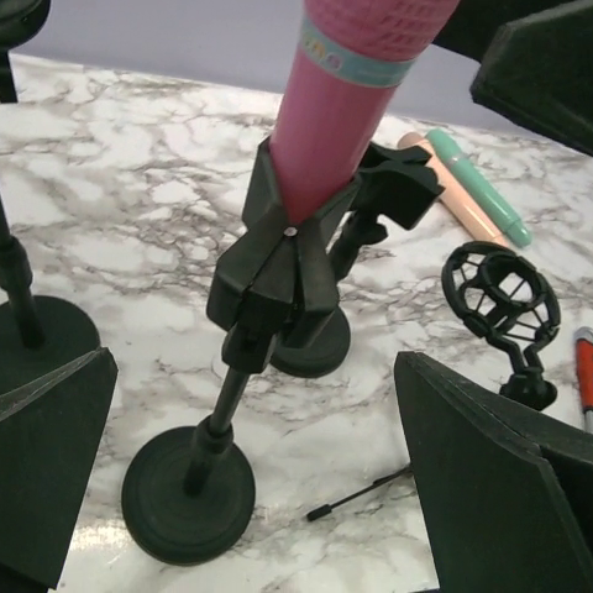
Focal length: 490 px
Operator: From the camera's view, to reach the stand located at (189, 491), which way must the pink microphone travel horizontally?
Robot: left
Operator: To reach where the stand located at (189, 491) sits, must the pink microphone move closer to the camera or farther from the camera?
Robot: farther
Operator: Which direction in the image, down or up, should the dark holder located at (493, 309) be moved toward the pink microphone?
Robot: up
Operator: In the photo, does the stand located at (189, 491) lie right or left of the dark holder located at (493, 309)?
Robot: left
